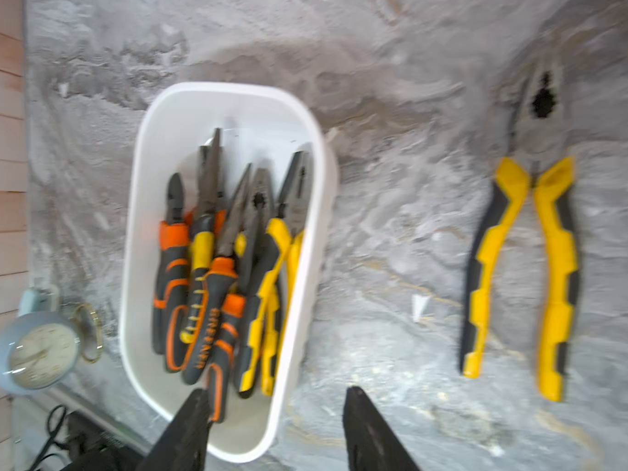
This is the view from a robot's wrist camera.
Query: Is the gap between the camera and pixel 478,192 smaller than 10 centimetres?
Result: no
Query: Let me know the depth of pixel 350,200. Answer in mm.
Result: approximately 240 millimetres
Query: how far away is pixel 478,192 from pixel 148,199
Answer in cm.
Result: approximately 25.6 centimetres
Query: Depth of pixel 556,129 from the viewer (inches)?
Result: approximately 7.0 inches
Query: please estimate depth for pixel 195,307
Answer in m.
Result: approximately 0.235 metres
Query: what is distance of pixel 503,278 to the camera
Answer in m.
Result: approximately 0.207 metres
